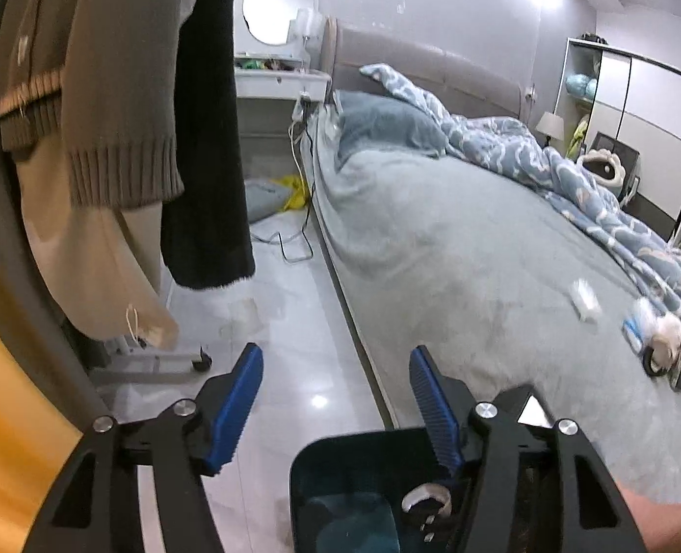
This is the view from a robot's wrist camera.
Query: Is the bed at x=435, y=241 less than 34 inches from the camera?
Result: Yes.
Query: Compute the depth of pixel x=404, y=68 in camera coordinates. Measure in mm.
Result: Around 1414 millimetres.
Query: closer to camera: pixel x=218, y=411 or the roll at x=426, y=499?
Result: Pixel x=218, y=411.
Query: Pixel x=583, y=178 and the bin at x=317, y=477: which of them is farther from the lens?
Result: Pixel x=583, y=178.
